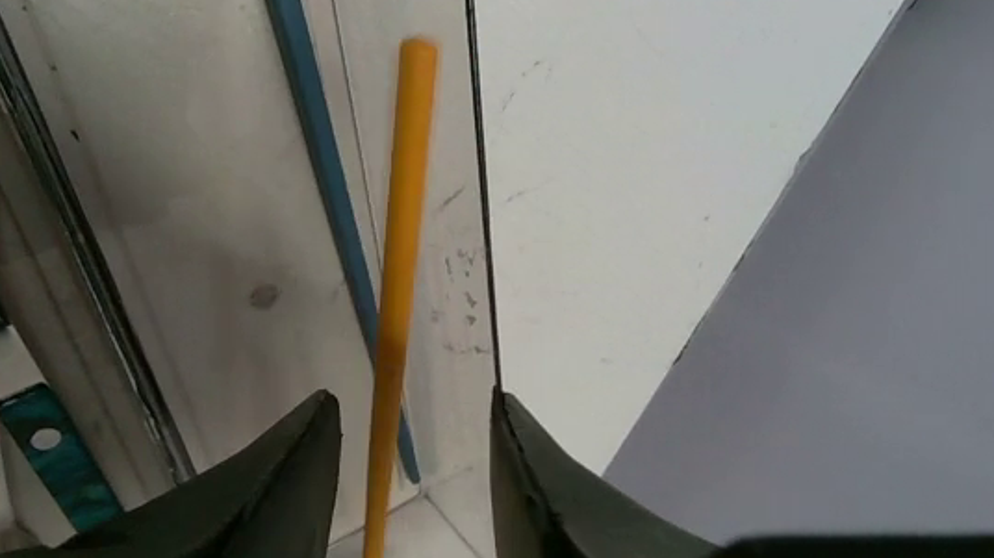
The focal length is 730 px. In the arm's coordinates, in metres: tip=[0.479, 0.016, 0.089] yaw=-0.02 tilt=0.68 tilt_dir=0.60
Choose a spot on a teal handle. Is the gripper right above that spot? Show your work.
Teal handle: pixel (45, 449)
Going straight down, the gripper lands at: (275, 274)
Gap right in the image ≈ -0.067 m
Gap up in the image ≈ -0.023 m
Image right, in the arm's axes = (cos(yaw), sin(yaw)) = (cos(-0.02), sin(-0.02)) = (1.000, -0.020)
Image up, in the arm's axes = (-sin(yaw), cos(yaw)) = (0.020, 1.000)
Move = gap right × image right + gap up × image up = -0.067 × (1.000, -0.020) + (-0.023) × (0.020, 1.000) = (-0.067, -0.022) m
Target = tip + move = (0.479, 0.016) + (-0.067, -0.022) = (0.412, -0.006) m
Distance to move = √((-0.067)² + (-0.022)²) = 0.071 m
Lined up (within 0.02 m)? 0.071 ≥ 0.02, so no
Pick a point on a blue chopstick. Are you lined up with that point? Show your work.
Blue chopstick: pixel (329, 180)
Going straight down, the gripper lands at: (275, 274)
Gap right in the image ≈ 0.018 m
Gap up in the image ≈ 0.024 m
Image right, in the arm's axes = (cos(yaw), sin(yaw)) = (cos(-0.02), sin(-0.02)) = (1.000, -0.020)
Image up, in the arm's axes = (-sin(yaw), cos(yaw)) = (0.020, 1.000)
Move = gap right × image right + gap up × image up = 0.018 × (1.000, -0.020) + 0.024 × (0.020, 1.000) = (0.018, 0.024) m
Target = tip + move = (0.479, 0.016) + (0.018, 0.024) = (0.497, 0.040) m
Distance to move = √(0.018² + 0.024²) = 0.030 m
Lined up (within 0.02 m)? 0.030 ≥ 0.02, so no
